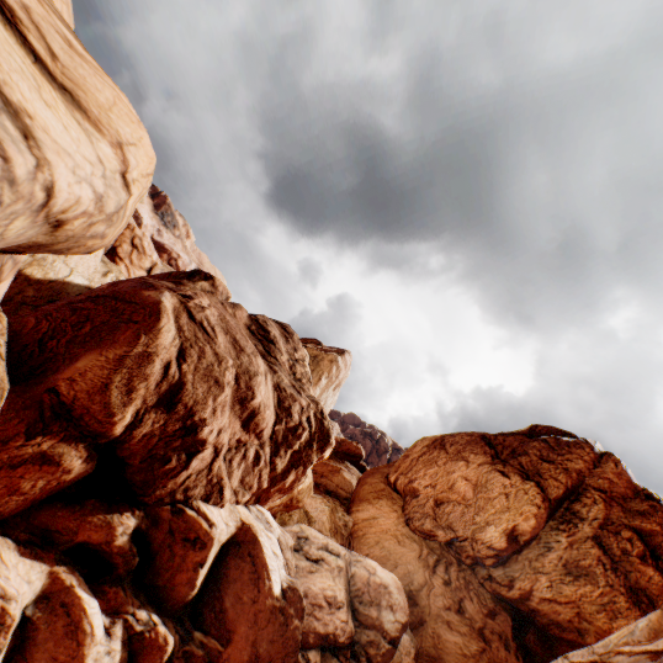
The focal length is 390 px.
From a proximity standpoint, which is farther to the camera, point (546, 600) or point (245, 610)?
point (546, 600)

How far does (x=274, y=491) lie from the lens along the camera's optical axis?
20.4 metres

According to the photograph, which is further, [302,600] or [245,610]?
[302,600]

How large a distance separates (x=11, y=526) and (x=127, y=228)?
154 ft

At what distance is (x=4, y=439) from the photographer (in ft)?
35.9

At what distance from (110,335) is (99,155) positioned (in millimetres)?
11542

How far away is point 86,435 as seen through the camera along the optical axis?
12525mm

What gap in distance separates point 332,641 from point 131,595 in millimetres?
15685

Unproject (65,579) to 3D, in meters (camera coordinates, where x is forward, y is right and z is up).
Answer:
(11.46, -8.11, -7.59)

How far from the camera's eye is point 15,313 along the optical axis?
20.8 metres

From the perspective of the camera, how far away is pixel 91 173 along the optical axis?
156 inches

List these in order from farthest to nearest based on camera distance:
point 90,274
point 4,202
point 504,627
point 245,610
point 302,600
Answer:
point 504,627
point 90,274
point 302,600
point 245,610
point 4,202

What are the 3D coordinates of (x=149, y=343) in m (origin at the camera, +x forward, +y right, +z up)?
(14.41, -6.80, -0.47)

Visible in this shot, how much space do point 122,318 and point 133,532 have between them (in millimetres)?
7943

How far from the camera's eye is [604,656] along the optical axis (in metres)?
9.60

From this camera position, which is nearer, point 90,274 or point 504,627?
point 90,274

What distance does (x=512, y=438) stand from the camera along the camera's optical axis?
35.5m

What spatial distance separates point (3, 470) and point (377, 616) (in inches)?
940

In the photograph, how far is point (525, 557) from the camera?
28150 mm

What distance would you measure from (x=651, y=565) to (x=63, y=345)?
3428cm

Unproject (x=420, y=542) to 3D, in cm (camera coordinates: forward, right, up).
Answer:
(3336, 754, -1810)

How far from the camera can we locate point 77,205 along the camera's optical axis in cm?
377

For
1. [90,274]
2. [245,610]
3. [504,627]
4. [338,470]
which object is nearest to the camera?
[245,610]
